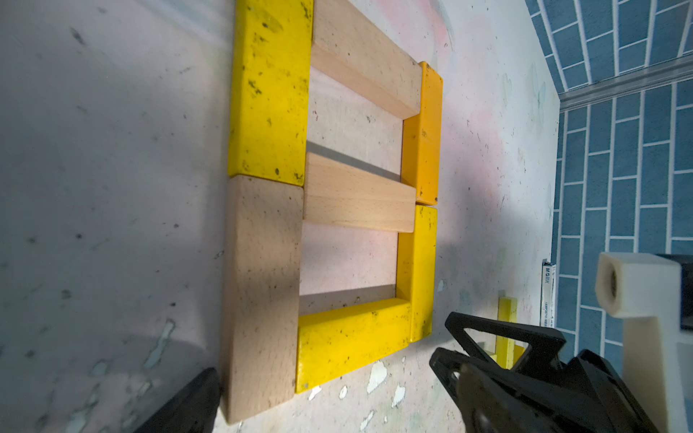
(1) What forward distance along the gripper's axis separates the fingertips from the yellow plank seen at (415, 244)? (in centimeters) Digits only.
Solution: 8.4
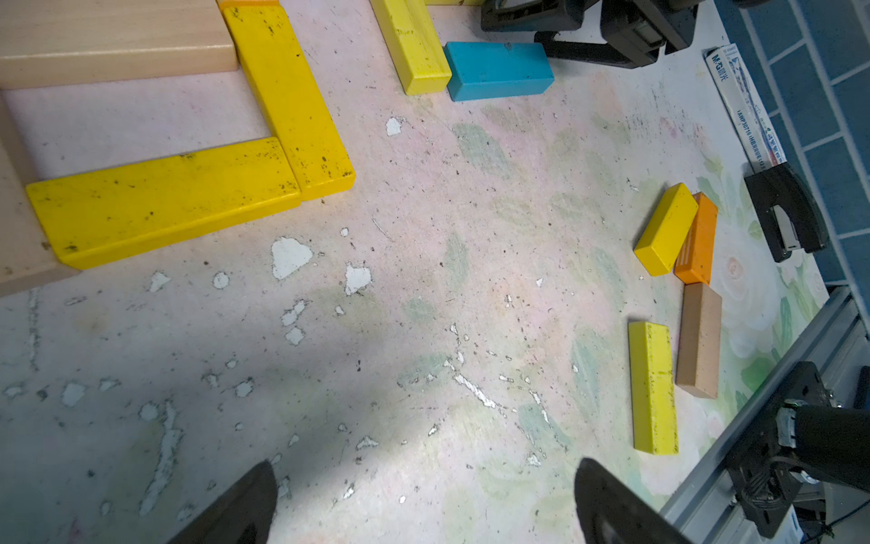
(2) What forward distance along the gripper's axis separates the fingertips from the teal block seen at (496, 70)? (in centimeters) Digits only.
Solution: 18.2
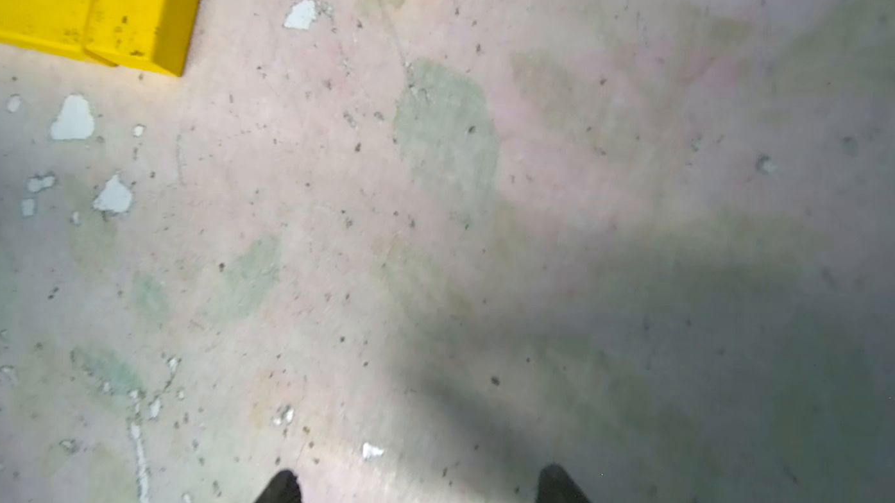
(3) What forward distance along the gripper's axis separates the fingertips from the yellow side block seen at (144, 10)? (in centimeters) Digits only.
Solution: 10.2
